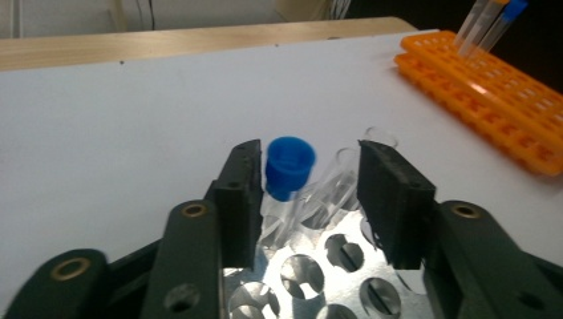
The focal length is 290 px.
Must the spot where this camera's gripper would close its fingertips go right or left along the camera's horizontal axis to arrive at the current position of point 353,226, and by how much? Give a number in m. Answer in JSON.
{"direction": "right", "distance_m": 0.026}

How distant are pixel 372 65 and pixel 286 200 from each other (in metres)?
0.376

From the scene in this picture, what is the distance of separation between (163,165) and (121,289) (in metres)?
0.181

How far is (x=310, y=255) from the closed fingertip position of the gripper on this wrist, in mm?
36

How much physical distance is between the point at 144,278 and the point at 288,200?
0.057 metres

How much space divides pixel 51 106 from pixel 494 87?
471 millimetres

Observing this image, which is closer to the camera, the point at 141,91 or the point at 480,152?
the point at 141,91

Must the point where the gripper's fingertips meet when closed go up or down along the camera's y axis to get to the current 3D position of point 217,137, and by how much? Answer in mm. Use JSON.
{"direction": "up", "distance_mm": 28}

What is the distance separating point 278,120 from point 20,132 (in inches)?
8.48

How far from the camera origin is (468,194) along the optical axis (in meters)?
0.281

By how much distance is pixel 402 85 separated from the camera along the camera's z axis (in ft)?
1.320

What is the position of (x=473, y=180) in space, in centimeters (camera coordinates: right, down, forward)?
(20.0, 2.1, 29.8)

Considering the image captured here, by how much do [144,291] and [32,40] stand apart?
1.348 ft

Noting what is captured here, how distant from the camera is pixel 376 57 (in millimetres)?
445

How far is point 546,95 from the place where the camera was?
0.360 metres

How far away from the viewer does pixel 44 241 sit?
0.175 m

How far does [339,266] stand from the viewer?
0.124 m

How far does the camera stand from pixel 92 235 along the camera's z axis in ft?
0.600

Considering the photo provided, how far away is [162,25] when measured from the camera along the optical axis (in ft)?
5.501

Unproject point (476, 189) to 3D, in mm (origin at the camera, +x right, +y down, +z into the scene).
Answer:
(197, 30, 289)

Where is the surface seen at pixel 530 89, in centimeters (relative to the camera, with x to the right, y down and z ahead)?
(31.7, -8.9, 36.4)

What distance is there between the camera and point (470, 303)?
0.167 feet

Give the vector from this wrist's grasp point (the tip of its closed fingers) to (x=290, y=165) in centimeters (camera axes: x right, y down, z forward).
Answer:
(-0.7, -0.5, -1.3)

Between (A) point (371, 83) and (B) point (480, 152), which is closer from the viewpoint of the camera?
(B) point (480, 152)

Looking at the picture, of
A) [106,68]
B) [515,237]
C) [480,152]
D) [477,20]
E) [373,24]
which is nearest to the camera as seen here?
[515,237]

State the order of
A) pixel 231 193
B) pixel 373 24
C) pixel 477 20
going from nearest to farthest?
pixel 231 193
pixel 477 20
pixel 373 24

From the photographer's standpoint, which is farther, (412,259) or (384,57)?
(384,57)
